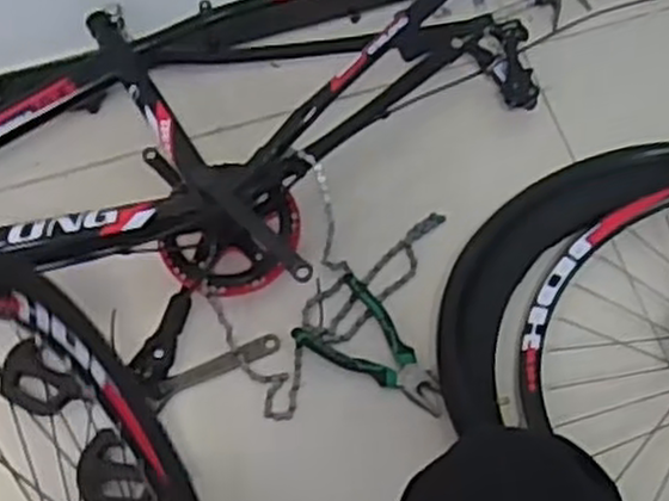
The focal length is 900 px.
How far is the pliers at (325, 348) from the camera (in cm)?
99.1
